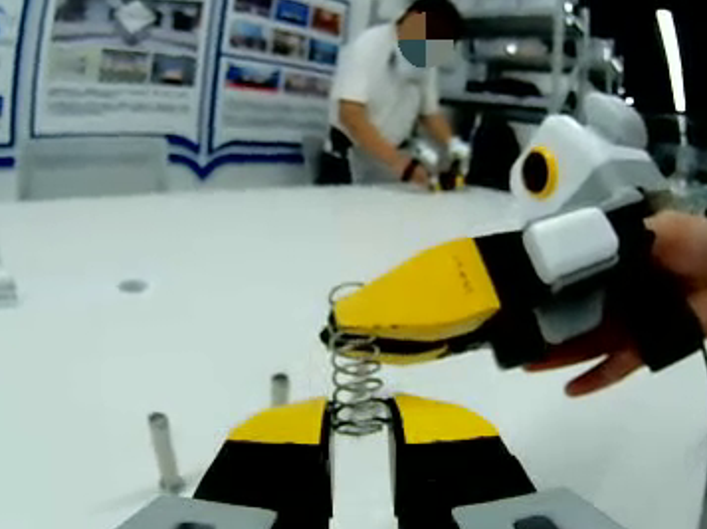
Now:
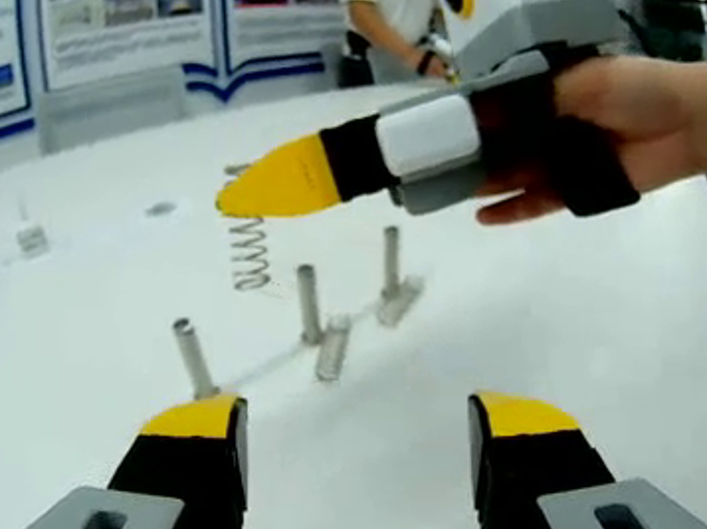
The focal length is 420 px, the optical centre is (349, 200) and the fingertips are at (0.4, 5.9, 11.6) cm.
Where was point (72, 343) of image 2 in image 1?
[38, 409]
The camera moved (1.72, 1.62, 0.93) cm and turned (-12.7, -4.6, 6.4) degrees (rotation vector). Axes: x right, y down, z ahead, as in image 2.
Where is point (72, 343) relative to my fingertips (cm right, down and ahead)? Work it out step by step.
Match in image 1: (38, 409)
Lens distortion: too large to triangulate
Depth ≈ 26.1 cm
Right of the camera ≈ -21.6 cm
Down from the camera ≈ 11.2 cm
Offset = (right, down, depth) - fingertips = (-21.6, 11.2, 26.1) - (0.4, 5.9, 11.6) = (-22.0, 5.3, 14.5) cm
Would closing now pinch that exact spot? no
